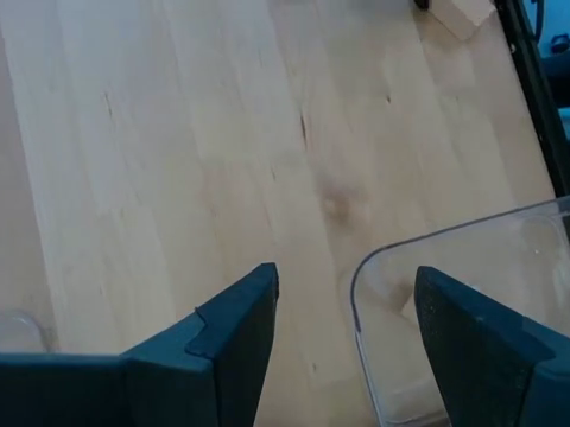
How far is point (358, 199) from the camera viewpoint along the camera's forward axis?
35.2cm

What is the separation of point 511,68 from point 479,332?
0.416 m

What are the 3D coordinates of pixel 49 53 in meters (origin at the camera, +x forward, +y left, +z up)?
(0.356, 0.209, 0.142)

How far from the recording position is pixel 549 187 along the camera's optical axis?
0.369 meters

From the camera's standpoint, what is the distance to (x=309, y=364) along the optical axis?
12.79 inches

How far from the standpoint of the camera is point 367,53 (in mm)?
377

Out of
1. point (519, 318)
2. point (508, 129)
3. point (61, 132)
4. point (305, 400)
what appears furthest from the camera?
point (508, 129)

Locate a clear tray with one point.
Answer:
(464,237)

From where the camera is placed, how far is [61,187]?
33.7 cm

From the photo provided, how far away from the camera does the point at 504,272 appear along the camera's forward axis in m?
0.348

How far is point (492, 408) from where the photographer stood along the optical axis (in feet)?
0.214

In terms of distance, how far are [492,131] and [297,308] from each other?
26.2cm

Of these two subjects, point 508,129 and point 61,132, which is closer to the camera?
point 61,132

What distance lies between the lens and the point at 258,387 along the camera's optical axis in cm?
8.5

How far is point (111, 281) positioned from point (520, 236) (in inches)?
14.76

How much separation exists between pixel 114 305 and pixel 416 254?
265mm

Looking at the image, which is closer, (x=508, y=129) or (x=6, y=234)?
(x=6, y=234)

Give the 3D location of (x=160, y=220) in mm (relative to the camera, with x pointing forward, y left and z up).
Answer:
(338, 106, -6)
